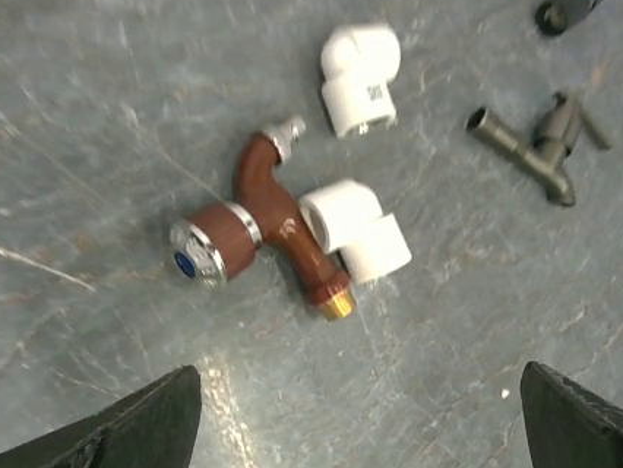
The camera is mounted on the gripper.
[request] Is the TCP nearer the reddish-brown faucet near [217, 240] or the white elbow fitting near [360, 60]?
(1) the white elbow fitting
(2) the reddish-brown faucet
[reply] (2) the reddish-brown faucet
